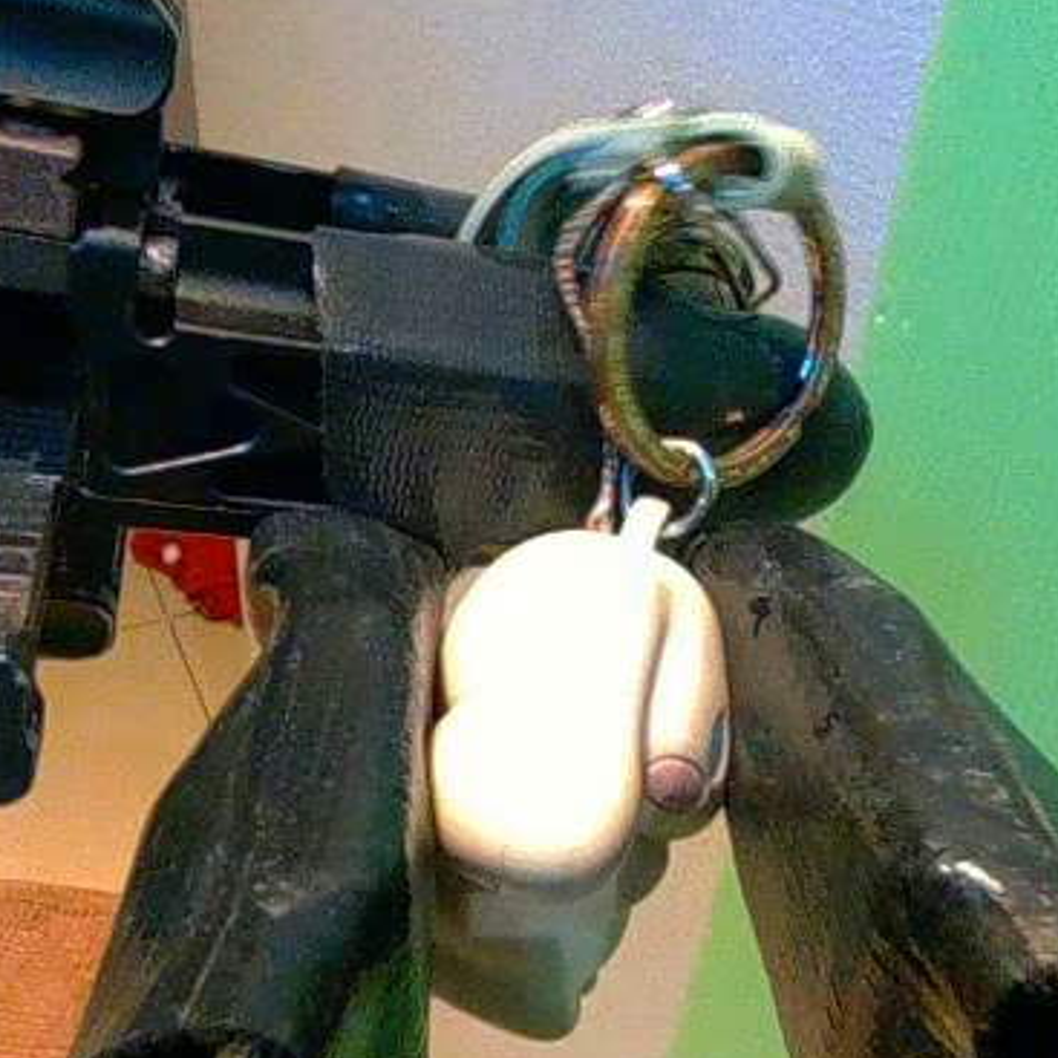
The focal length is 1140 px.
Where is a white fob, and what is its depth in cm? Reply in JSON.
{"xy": [580, 730], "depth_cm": 7.7}
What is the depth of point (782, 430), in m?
0.104
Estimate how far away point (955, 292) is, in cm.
20.7
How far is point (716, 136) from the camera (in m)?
0.096
